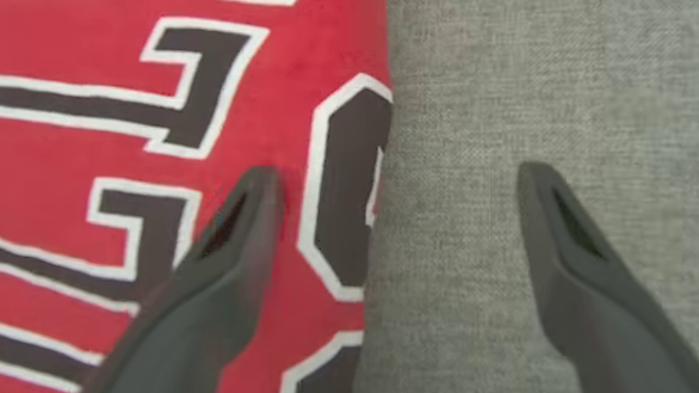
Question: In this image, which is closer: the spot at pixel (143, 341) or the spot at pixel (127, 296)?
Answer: spot at pixel (143, 341)

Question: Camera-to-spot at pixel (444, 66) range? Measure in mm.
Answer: 136

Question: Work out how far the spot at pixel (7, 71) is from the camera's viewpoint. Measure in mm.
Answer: 118

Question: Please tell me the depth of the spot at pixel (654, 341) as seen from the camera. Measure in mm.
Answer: 70

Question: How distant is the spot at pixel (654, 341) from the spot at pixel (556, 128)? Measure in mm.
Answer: 66

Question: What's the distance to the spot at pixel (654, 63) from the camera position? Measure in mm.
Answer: 124

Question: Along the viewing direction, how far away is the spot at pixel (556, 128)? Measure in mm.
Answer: 127

